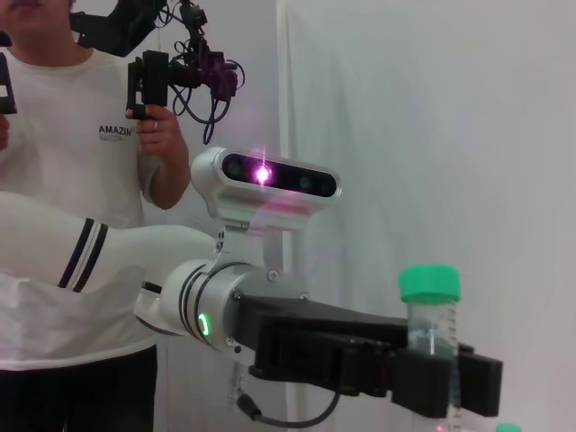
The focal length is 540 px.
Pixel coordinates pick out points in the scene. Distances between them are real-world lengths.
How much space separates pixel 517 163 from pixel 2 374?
925mm

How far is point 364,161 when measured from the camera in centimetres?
112.9

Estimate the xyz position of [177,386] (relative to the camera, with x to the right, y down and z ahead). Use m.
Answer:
(-0.372, 0.541, 1.755)

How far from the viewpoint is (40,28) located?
2.884 ft

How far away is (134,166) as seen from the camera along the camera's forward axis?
3.363ft

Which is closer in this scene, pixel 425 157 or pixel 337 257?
pixel 425 157

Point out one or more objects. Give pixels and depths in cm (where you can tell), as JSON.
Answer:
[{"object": "white T-shirt", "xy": [81, 181], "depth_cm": 95.3}, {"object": "tube", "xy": [431, 315]}]

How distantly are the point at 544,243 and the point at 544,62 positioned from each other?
21.1cm

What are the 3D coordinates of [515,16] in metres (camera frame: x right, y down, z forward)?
(0.275, -0.250, 0.685)

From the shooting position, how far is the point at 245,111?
68.93 inches

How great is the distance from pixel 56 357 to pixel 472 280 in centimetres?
72.2

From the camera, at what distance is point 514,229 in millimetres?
696

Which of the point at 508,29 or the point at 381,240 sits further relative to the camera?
the point at 381,240

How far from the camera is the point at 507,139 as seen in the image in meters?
0.707

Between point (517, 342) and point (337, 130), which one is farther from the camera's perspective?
point (337, 130)

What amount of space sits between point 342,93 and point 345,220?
0.957 feet

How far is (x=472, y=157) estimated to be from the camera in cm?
77.6

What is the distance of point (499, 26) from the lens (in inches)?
28.18
